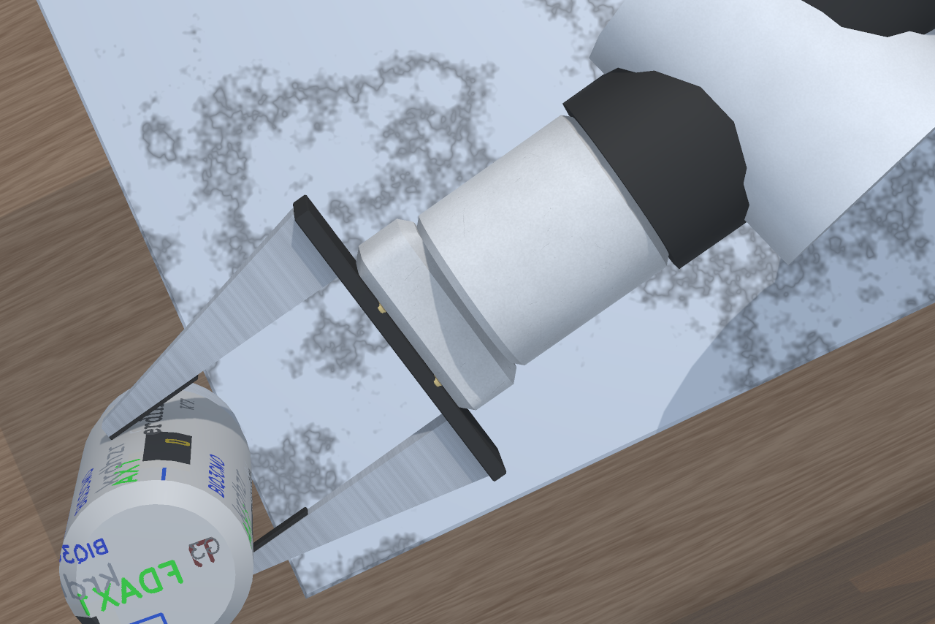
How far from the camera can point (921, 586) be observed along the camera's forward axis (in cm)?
109.5

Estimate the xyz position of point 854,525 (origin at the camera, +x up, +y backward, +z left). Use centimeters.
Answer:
(-19.0, -156.0, -34.4)

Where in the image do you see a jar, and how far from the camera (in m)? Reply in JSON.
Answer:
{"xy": [162, 518], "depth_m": 0.574}

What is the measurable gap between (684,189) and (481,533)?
3.368 feet

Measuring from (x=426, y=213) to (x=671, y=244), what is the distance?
86mm

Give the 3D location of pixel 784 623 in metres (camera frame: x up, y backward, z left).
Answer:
(-0.216, -1.217, -0.220)

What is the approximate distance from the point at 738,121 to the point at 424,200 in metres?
0.43

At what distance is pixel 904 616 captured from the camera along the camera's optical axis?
1.01 meters

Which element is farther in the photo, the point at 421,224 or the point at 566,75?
the point at 566,75

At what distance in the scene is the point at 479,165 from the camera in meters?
1.00

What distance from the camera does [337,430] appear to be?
3.250ft

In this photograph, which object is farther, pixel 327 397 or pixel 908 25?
pixel 327 397

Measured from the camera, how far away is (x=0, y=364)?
5.333 ft

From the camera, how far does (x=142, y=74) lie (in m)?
1.02

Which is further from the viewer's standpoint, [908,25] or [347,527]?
[347,527]

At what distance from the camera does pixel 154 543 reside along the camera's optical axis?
576 millimetres

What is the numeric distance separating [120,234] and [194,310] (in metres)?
0.65

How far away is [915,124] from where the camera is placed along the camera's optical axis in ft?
1.85
